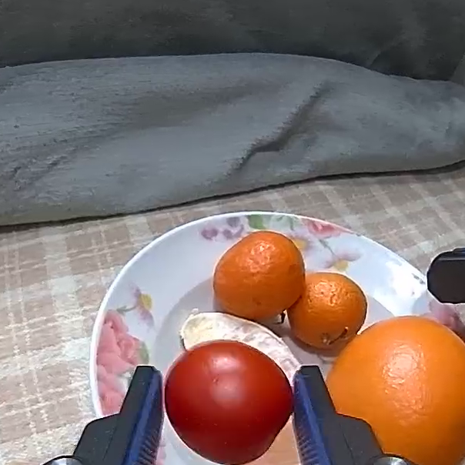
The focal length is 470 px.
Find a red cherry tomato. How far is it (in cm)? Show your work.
Position in the image: (226, 393)
Edges: (173, 364), (276, 434)
Size in pixels = sqrt((276 - 173)^2 + (434 - 364)^2) = 125 px
Actual size: about 3.0 cm
Distance from the camera = focal length * actual size / size in pixels = 470 * 3.0 / 125 = 11.3 cm
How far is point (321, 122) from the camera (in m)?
0.324
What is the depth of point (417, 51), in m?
0.375
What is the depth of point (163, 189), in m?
0.279
